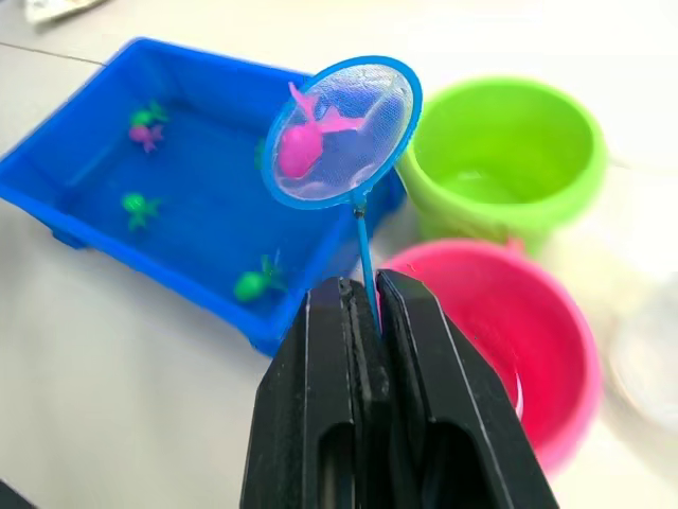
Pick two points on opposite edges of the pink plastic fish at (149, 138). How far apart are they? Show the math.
Physical size ~ 3.0 cm
Endpoints: (130, 138), (162, 138)
Size in the image = 162 - 130 = 32 px
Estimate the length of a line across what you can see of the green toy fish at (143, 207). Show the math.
Physical size ~ 2.6 cm
Endpoints: (128, 212), (158, 204)
Size in the image = sqrt((158 - 128)**2 + (212 - 204)**2) = 31 px
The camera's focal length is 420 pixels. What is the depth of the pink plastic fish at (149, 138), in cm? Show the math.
Depth = focal length * physical size / size in the image = 420 * 3.0 / 32 = 39.4 cm
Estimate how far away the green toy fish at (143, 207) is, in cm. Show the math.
Depth = focal length * physical size / size in the image = 420 * 2.6 / 31 = 35.2 cm
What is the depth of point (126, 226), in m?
0.359
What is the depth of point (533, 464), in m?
0.054
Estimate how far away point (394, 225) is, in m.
0.305
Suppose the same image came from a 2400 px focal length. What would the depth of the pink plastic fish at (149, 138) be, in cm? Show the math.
Depth = focal length * physical size / size in the image = 2400 * 3.0 / 32 = 225.0 cm
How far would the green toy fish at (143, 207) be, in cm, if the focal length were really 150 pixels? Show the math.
Depth = focal length * physical size / size in the image = 150 * 2.6 / 31 = 12.6 cm
